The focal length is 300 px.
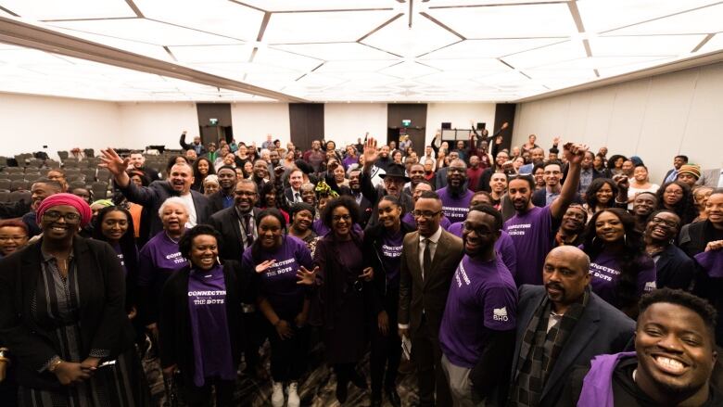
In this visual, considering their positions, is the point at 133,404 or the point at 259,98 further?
the point at 259,98

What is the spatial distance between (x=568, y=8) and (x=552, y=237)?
240 cm

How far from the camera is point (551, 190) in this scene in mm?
3617

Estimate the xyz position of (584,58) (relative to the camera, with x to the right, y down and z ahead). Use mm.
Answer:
(3845, -2494, 5207)

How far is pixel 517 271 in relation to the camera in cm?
250

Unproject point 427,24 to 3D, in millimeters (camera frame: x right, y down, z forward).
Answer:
(796, -2149, 3627)

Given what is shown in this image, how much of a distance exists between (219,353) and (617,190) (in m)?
3.90

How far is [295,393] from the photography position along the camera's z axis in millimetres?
2416

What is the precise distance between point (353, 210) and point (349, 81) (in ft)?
21.9

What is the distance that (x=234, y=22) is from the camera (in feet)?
11.5

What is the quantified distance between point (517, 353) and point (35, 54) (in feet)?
27.1

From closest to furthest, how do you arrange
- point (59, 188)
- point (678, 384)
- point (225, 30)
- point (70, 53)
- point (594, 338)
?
point (678, 384) < point (594, 338) < point (59, 188) < point (225, 30) < point (70, 53)

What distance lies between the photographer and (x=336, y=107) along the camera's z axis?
15.2 meters

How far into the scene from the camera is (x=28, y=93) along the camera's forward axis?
11391 mm

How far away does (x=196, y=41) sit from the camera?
14.0 feet

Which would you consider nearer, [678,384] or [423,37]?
[678,384]

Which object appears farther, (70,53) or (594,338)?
(70,53)

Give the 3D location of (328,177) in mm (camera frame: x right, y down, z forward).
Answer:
(-482, -380, 4418)

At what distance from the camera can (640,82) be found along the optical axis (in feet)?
22.2

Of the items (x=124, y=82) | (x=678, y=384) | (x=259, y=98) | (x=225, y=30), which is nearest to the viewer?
(x=678, y=384)

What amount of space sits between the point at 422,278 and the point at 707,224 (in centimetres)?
248

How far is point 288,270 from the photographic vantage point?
223 centimetres

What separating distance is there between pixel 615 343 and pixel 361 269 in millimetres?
1461
